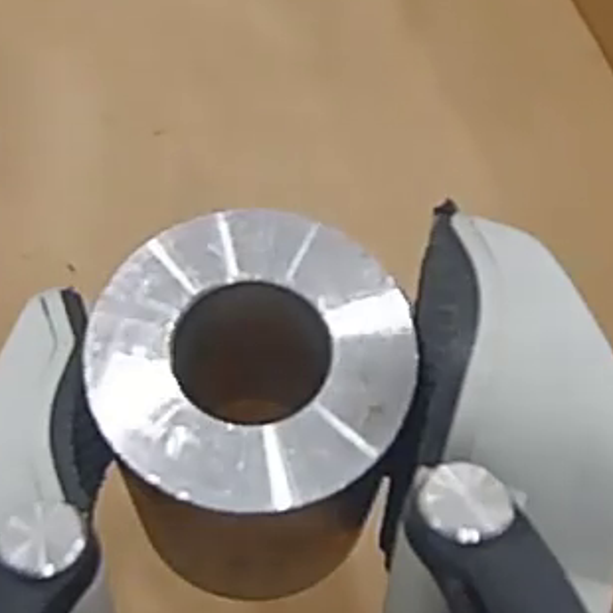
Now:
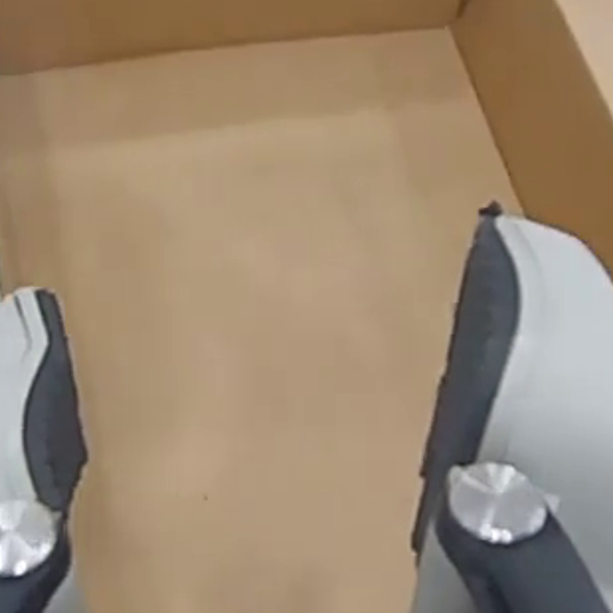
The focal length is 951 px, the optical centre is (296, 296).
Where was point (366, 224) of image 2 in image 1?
out of view
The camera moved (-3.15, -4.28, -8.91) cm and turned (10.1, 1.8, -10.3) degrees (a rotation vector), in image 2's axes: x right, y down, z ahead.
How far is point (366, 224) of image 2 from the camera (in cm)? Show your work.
Match in image 1: out of view, so can't triangulate
Estimated depth ~ 36.8 cm
